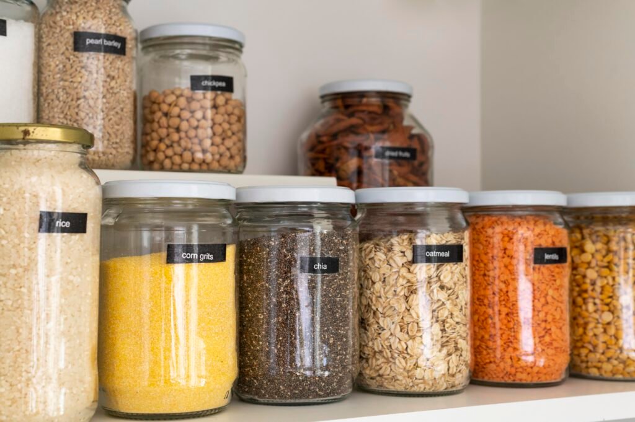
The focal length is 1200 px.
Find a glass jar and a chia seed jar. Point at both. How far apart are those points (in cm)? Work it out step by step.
Glass jar: pixel (167, 298), depth: about 82.1 cm
Chia seed jar: pixel (296, 295), depth: about 86.6 cm
Offset in the image plane: about 8.8 cm
Depth offset = 86.6 - 82.1 = 4.5 cm
Straight-line distance = sqrt(offset in the image plane^2 + depth offset^2) = sqrt(8.8^2 + 4.5^2) = 9.9 cm
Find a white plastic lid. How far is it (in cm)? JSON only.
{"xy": [168, 189], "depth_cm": 82.3}
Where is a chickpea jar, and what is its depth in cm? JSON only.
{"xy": [193, 98], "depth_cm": 96.0}
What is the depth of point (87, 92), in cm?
91.9
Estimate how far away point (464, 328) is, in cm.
92.4
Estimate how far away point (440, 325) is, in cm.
90.6
